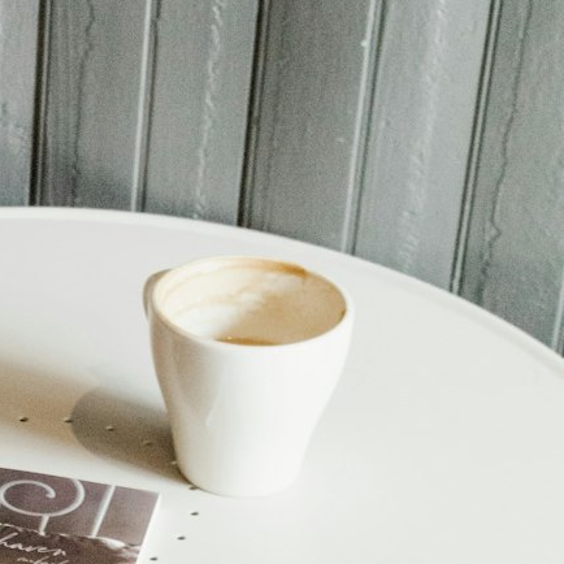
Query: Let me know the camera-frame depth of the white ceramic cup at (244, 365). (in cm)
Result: 117.3 cm
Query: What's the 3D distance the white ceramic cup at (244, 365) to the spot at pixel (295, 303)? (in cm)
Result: 9.9 cm
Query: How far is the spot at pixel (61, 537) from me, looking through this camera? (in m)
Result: 1.187 m
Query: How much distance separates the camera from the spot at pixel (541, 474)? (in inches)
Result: 48.6 in
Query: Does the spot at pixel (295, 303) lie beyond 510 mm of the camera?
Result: Yes
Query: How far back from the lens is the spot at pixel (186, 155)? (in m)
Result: 1.484 m
